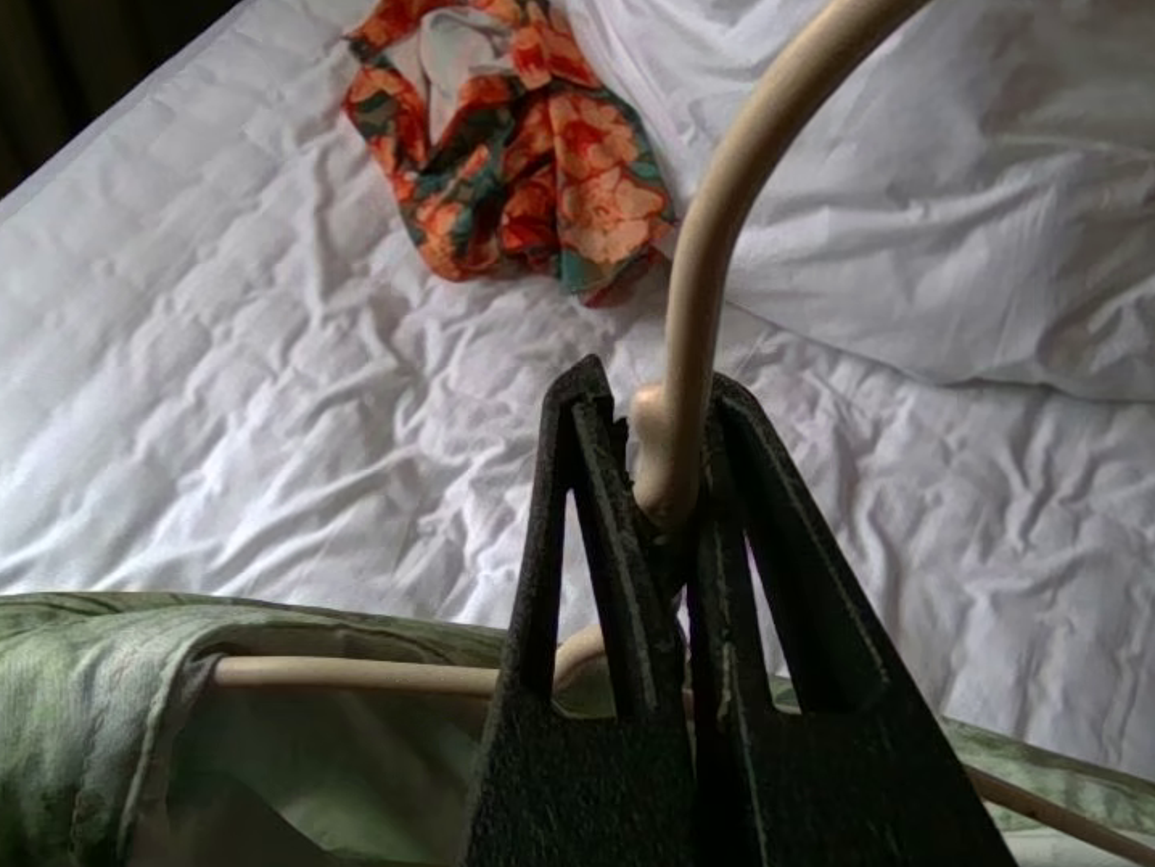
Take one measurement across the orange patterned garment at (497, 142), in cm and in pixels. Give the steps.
Actual span ≈ 22.5 cm
Opposite edges: (402, 214), (591, 73)
Span in the image = √((591 − 402)² + (214 − 73)²) = 236 px
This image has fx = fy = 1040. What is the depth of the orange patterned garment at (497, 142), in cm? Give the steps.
Distance = focal length × actual span / span in the image = 1040 × 22.5 / 236 = 99.2 cm
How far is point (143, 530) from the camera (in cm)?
81.2
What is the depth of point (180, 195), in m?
0.99
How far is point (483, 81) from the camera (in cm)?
93.3
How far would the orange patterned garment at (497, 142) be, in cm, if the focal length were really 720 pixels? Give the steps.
Distance = focal length × actual span / span in the image = 720 × 22.5 / 236 = 68.6 cm
